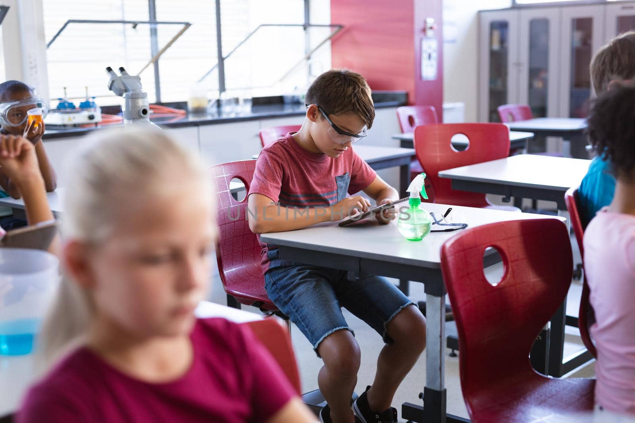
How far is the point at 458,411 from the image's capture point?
234cm

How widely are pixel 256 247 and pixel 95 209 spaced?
5.54ft

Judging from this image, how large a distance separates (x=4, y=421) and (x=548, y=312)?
108 centimetres

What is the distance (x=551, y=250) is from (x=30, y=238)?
3.41 ft

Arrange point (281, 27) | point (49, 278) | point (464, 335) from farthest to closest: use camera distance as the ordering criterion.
point (281, 27) → point (464, 335) → point (49, 278)

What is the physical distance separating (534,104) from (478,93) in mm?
571

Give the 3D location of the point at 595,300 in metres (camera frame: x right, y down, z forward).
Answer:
(0.50, 0.16, 1.26)

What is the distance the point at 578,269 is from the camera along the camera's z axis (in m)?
3.78

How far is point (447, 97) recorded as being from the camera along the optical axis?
678 cm

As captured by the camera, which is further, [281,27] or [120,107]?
[281,27]

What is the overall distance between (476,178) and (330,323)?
4.08ft

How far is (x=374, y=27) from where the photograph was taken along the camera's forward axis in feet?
18.9

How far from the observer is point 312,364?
2.75m

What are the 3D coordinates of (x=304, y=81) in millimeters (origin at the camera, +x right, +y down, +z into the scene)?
(-109, -1101, 5934)

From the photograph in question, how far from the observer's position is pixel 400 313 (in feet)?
6.13

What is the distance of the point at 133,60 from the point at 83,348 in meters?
4.07

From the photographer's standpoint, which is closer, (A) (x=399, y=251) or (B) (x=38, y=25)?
(A) (x=399, y=251)

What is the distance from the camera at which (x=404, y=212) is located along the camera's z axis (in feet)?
6.07

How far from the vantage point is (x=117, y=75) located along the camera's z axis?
251cm

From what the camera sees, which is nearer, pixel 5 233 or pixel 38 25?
pixel 5 233

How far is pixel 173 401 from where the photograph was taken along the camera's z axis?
0.76 metres

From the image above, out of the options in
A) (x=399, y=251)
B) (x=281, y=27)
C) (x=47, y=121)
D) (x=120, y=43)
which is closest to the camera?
(x=399, y=251)

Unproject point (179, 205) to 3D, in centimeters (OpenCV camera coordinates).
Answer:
(-14, -1, 70)
